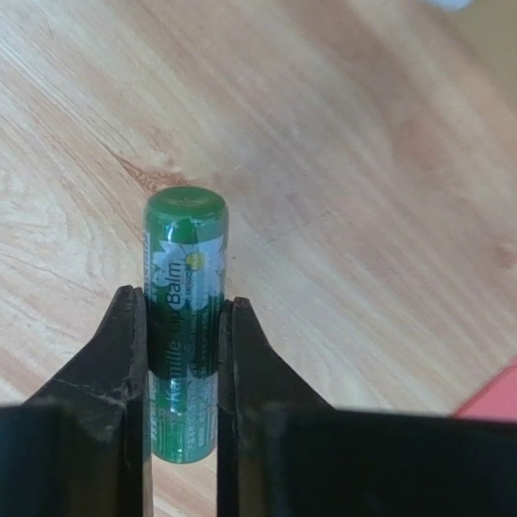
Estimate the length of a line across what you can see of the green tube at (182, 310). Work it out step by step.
True span ≈ 5.2 cm
Endpoints: (177, 463), (187, 186)
Span in pixels = √((187 - 177)² + (463 - 186)²) = 277 px
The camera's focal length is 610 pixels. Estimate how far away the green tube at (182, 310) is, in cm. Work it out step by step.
Depth = focal length · true span / span in pixels = 610 · 5.2 / 277 = 11.5 cm
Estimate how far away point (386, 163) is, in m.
0.178
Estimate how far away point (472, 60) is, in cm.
16.9
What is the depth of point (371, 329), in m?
0.198
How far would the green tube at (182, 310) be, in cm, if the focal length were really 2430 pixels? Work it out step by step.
Depth = focal length · true span / span in pixels = 2430 · 5.2 / 277 = 45.6 cm
